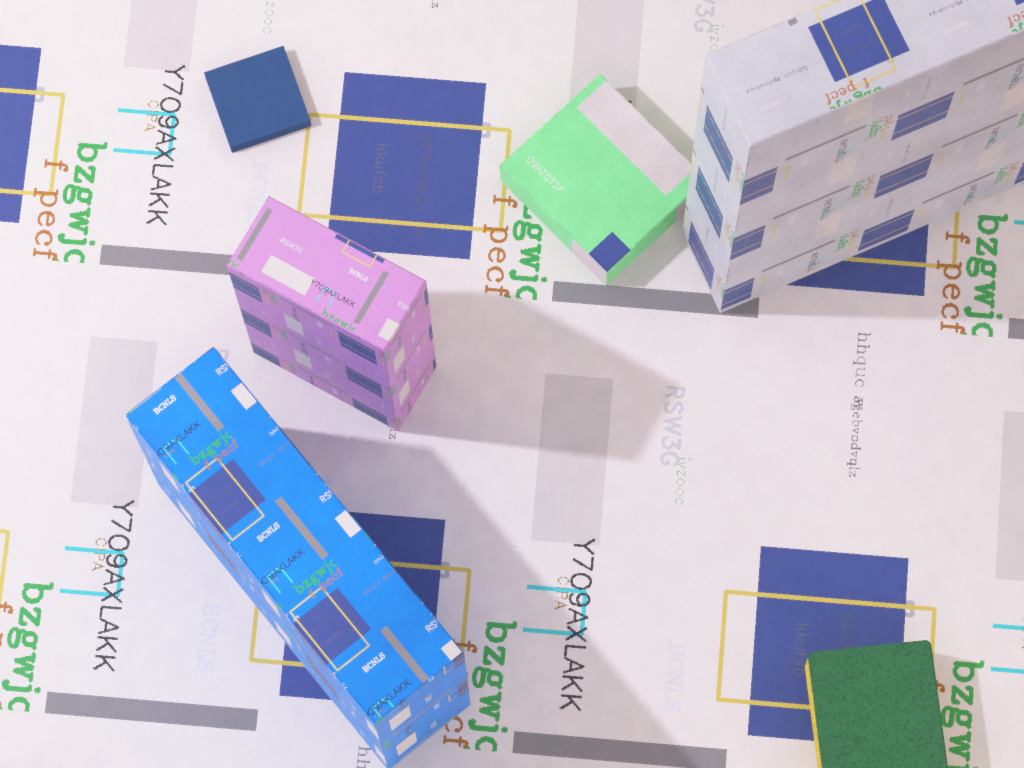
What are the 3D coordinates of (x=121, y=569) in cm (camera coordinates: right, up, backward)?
(-21.1, -10.0, -187.9)

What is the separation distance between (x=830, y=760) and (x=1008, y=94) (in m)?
0.360

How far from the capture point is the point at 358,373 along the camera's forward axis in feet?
5.950

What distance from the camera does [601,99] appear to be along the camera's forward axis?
1.914 m

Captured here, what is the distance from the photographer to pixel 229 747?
185.4 centimetres

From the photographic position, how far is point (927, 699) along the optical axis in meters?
1.826

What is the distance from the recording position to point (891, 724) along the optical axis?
1.823m

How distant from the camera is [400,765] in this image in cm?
185.1

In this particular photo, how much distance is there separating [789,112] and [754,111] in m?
0.016

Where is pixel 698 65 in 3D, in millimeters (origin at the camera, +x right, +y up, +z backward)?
(105, 179, -1949)

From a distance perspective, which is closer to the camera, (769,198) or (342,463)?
(769,198)

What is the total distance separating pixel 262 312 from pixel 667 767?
0.324m

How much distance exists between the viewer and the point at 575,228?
6.219 feet

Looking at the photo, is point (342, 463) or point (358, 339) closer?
point (358, 339)

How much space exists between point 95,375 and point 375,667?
296 millimetres

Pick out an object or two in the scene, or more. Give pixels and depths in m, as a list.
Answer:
- tile (257, 99): 1.936 m

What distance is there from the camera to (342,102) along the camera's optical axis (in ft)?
6.381
